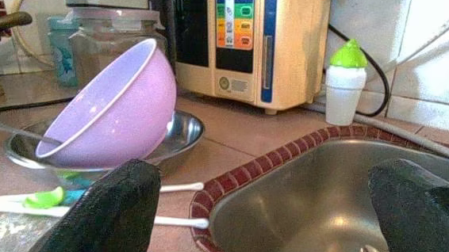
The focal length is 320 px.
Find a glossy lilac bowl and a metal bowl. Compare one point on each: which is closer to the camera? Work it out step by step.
Glossy lilac bowl: pixel (113, 124), depth ≈ 23.4 cm
Metal bowl: pixel (186, 128), depth ≈ 35.4 cm
Comparison: 23.4 < 35.4
Closer: glossy lilac bowl
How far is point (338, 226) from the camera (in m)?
0.447
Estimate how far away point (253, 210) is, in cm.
32.5
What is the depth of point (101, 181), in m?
0.077
